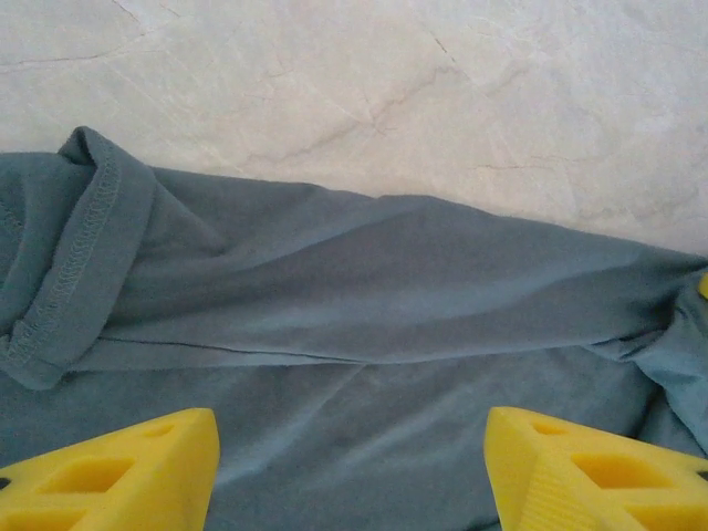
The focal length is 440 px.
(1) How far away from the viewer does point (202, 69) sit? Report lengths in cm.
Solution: 19.4 cm.
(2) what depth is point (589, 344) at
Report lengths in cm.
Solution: 28.8 cm.
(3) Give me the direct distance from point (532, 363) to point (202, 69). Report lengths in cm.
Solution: 25.8 cm.
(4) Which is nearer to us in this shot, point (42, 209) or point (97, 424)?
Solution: Point (42, 209).
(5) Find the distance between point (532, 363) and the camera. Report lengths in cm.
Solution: 28.5 cm.
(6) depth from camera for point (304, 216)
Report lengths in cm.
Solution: 21.5 cm.
